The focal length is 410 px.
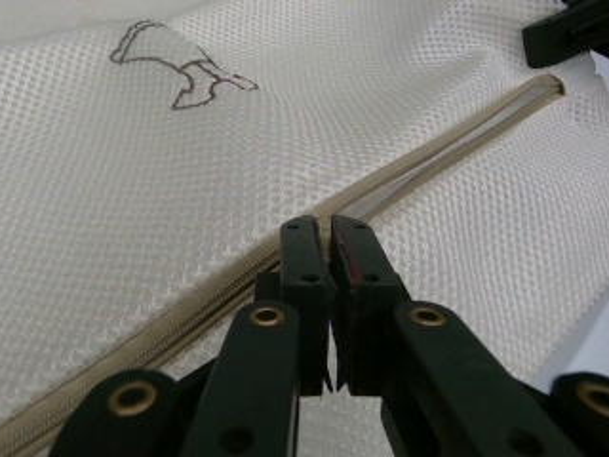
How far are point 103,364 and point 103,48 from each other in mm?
176

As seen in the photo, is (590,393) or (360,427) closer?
(590,393)

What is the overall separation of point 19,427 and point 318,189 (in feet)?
0.384

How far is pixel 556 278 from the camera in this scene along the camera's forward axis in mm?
192

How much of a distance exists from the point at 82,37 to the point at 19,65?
0.117ft

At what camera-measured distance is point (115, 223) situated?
0.154m

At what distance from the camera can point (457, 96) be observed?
20.3cm

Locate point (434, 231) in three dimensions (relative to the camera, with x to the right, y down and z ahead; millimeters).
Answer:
(53, 1, 172)

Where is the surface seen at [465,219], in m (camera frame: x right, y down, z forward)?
(0.068, -0.004, 0.180)

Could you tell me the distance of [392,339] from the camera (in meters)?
0.071

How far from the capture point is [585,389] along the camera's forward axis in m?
0.061

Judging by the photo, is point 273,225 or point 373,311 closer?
point 373,311

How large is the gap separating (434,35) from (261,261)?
175mm

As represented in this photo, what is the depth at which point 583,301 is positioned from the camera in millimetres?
197

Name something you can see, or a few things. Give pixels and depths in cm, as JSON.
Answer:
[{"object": "zipper", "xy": [412, 166], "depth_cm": 17.9}]

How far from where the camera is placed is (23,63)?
0.600ft

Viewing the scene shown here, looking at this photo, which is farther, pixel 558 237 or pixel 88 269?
pixel 558 237

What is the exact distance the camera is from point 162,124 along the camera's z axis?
19.7 centimetres
